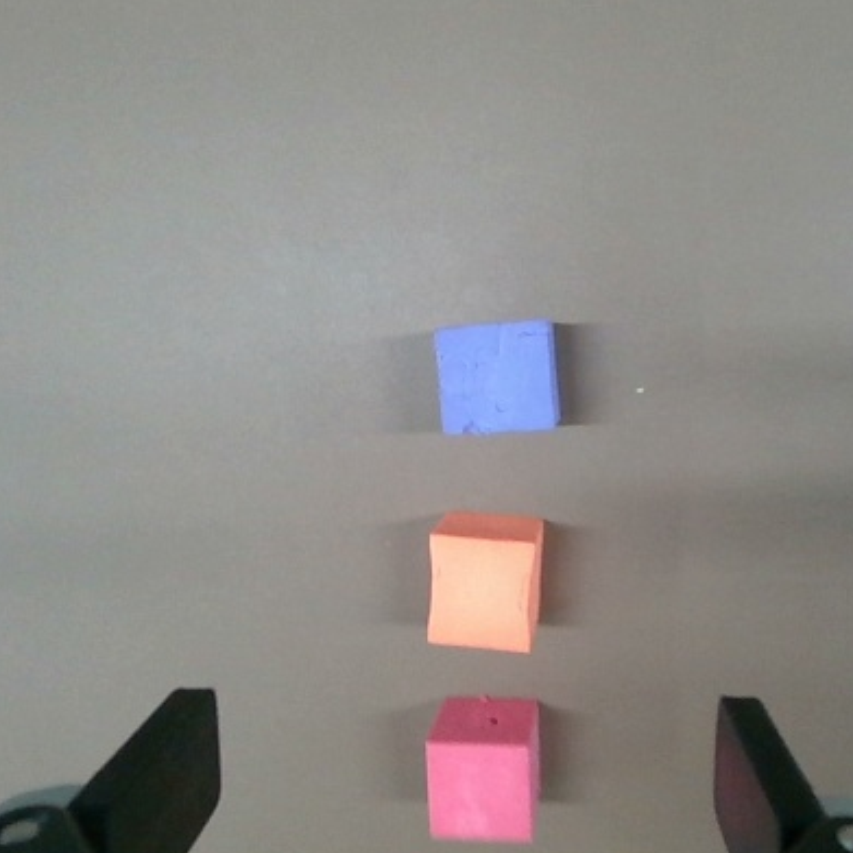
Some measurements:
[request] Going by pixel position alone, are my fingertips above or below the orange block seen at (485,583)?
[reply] Below.
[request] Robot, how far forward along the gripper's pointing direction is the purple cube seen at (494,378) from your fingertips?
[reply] 29.9 centimeters.
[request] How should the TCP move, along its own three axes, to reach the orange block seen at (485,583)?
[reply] 1.1 centimeters left, 5.4 centimeters down and 30.7 centimeters forward.
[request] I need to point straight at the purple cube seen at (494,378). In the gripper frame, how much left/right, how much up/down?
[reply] 0.5 centimeters left and 6.1 centimeters up.
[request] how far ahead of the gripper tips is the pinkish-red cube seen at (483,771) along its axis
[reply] 30.6 centimeters.
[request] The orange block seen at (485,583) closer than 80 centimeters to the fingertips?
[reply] Yes.
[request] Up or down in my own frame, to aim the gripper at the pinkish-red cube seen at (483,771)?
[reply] Down.
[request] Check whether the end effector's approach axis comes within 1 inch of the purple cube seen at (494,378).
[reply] No.
